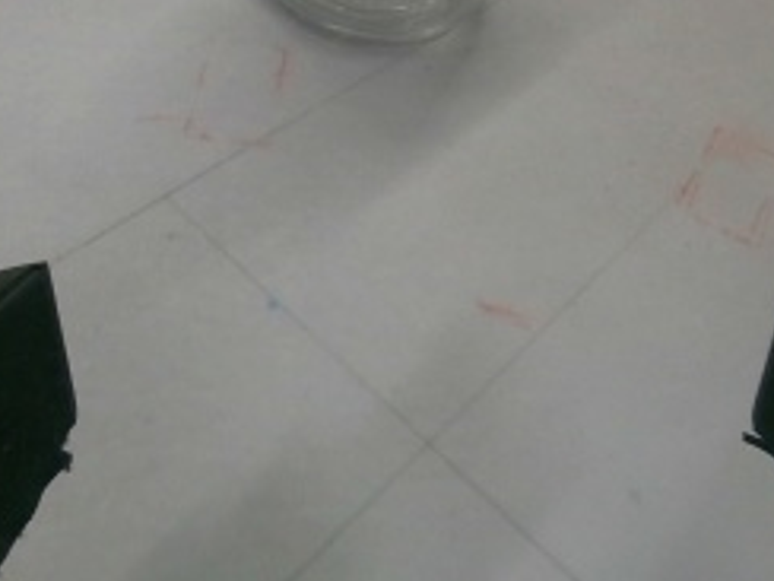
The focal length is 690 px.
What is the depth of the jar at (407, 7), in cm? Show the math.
True size ≈ 6.3 cm
Edge pixels: (287, 7), (474, 7)
Apparent size = 474 − 287 = 187 px
Depth = focal length × true size / apparent size = 690 × 6.3 / 187 = 23.2 cm
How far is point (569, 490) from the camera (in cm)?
14.9
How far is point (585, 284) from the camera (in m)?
0.179
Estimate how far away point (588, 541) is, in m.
0.144
